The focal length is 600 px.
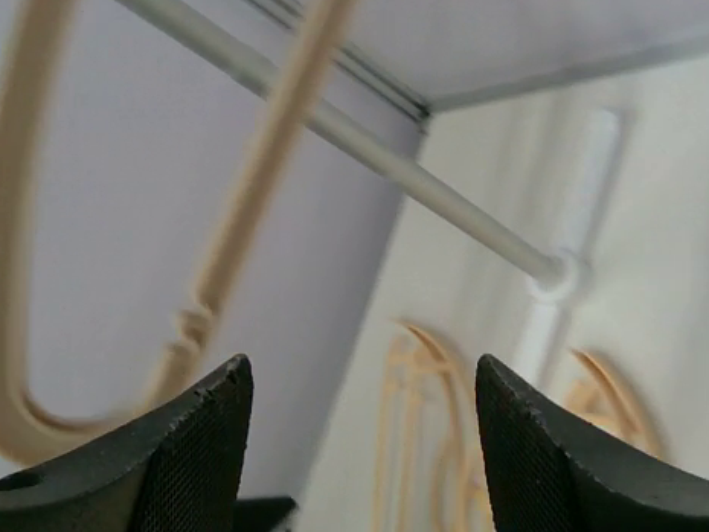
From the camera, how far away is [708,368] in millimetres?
454

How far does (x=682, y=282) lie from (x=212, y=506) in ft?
1.62

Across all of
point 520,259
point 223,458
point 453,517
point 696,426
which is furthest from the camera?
point 453,517

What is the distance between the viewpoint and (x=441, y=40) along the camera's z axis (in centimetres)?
75.2

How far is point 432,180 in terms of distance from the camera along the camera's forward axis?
0.46 m

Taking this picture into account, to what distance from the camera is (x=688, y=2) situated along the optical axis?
0.55m

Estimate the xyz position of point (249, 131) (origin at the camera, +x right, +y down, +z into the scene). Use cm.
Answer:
(-13.6, -17.3, 78.4)

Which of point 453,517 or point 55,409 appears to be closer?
point 453,517

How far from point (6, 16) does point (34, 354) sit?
1.161ft

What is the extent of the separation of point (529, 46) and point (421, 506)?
0.53 meters

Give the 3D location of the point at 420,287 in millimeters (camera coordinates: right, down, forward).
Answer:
(83, 27, 750)

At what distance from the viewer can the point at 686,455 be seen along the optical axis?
442mm

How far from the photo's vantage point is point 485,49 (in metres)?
0.73

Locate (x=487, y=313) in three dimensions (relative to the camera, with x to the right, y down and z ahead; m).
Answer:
(0.145, 0.052, 0.648)

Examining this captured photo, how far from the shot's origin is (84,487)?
71 millimetres

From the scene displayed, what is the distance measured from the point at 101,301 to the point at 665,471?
700 millimetres

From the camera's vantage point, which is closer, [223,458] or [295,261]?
[223,458]

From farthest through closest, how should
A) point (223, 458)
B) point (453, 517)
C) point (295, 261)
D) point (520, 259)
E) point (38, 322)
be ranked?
point (295, 261), point (38, 322), point (453, 517), point (520, 259), point (223, 458)

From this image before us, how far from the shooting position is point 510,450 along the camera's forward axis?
10.9cm

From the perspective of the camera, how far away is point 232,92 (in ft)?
2.52

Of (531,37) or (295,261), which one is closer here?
(531,37)

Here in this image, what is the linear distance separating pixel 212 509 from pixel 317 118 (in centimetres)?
31.5

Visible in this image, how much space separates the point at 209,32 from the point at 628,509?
0.35 m
